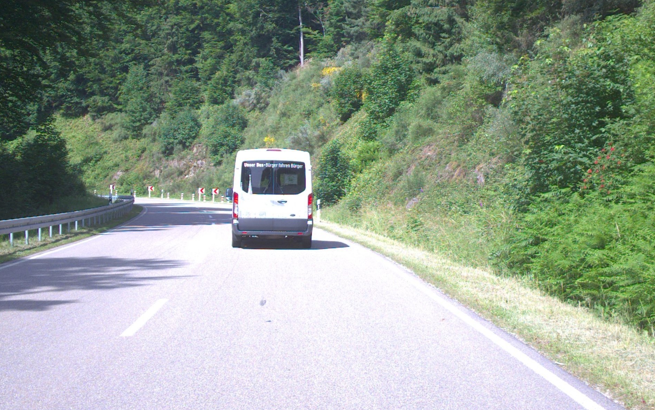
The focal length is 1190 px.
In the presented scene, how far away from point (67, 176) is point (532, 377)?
71618 millimetres

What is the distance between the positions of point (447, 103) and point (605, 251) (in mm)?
47978

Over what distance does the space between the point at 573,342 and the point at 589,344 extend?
27 cm

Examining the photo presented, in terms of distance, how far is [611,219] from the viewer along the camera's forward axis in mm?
18166

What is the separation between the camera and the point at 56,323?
13.2 meters

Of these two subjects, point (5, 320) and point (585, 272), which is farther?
point (585, 272)

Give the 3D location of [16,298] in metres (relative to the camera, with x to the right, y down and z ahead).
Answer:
(-4.20, 1.26, 16.08)

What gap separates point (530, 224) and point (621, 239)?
16.4ft

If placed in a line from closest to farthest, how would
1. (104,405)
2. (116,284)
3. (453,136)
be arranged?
(104,405) → (116,284) → (453,136)

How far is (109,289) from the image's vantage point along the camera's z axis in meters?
17.5

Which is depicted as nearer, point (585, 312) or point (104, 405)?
point (104, 405)

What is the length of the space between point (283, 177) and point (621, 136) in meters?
8.91

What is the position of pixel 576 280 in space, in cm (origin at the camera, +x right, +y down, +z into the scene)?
(388, 117, 1856)

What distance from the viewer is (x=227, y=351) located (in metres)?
11.1

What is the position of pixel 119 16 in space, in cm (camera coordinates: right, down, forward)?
(-829, -746, 4728)

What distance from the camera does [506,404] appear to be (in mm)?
8450

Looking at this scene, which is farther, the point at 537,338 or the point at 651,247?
the point at 651,247

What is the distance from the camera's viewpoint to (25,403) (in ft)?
27.1

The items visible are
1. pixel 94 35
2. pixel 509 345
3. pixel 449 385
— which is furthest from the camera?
pixel 94 35

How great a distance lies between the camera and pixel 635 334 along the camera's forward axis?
1345 cm

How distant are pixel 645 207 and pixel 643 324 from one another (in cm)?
433

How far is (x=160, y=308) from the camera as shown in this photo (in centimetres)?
1471

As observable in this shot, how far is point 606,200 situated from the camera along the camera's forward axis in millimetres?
21098
